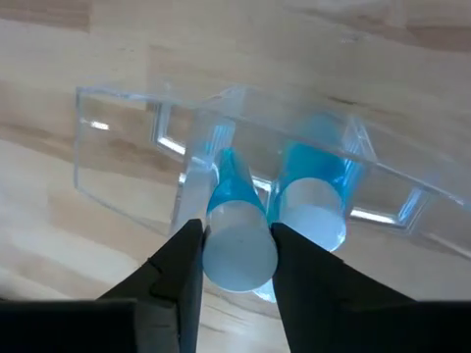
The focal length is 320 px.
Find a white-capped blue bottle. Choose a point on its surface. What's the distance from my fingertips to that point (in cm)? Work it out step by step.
Where the fingertips would meet: at (236, 235), depth ≈ 11.0 cm
White-capped blue bottle: at (239, 254), depth ≈ 9.0 cm
Forward = object depth − fingertip depth = 9.0 − 11.0 = -2.0 cm
Right of the fingertips ≈ -0.1 cm
Down from the fingertips ≈ 0.2 cm
Distance = √(forward² + right² + down²) = √((-2.0)² + (-0.1)² + 0.2²) = 2.0 cm
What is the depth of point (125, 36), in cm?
21.0
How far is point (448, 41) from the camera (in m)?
0.156
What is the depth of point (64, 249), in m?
0.317
